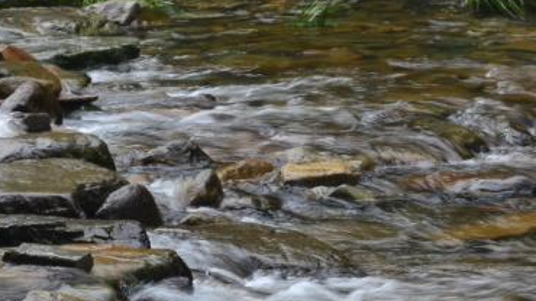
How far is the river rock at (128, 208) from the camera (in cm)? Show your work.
Edge pixels: (97, 210), (162, 222)
True span: about 30.7 cm
Span in the image = sqrt((162 - 97)^2 + (222 - 210)^2) = 66 px
Focal length: about 1280 px
Depth = focal length * true span / span in the image = 1280 * 30.7 / 66 = 595.4 cm
